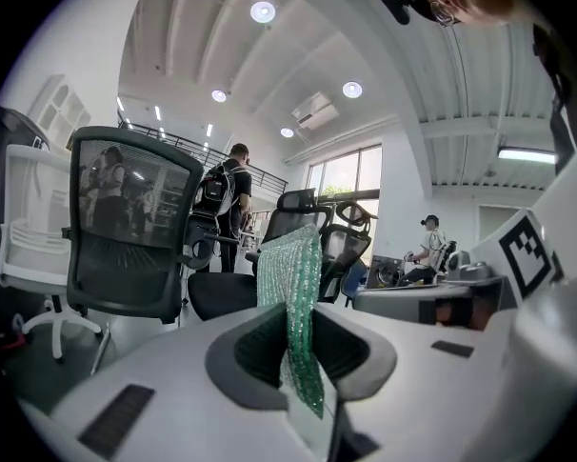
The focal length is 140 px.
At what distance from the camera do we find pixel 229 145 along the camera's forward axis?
16.803 ft

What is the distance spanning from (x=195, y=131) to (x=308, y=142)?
4.626m

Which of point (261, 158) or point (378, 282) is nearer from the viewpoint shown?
point (378, 282)

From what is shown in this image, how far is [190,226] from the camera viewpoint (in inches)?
40.26

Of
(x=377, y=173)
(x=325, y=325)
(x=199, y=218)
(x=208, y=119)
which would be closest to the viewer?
(x=325, y=325)

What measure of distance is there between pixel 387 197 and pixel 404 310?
380.9cm

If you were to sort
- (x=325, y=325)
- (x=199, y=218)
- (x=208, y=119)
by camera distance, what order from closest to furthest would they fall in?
1. (x=325, y=325)
2. (x=199, y=218)
3. (x=208, y=119)

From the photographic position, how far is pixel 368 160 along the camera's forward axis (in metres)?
3.977

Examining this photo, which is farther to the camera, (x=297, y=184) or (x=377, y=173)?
(x=297, y=184)

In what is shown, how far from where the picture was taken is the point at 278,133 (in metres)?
5.761

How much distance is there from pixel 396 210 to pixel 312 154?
455.3cm

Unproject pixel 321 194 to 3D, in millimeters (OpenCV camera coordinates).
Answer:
(1349, -1504, 5709)

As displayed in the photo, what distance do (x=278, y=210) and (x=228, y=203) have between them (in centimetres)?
45.7

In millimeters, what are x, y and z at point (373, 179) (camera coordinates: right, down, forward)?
(2530, -1554, 3733)

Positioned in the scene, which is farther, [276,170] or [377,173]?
[276,170]

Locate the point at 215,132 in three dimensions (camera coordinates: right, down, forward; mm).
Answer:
(-2866, -3822, 4642)

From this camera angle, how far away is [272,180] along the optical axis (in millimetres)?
6490

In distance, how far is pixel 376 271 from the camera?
8.420ft

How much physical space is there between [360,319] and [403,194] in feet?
12.302

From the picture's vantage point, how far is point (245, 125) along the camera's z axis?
196.33 inches

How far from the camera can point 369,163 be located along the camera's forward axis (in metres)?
3.912

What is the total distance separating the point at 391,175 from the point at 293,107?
13.411 ft

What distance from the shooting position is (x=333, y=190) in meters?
5.188
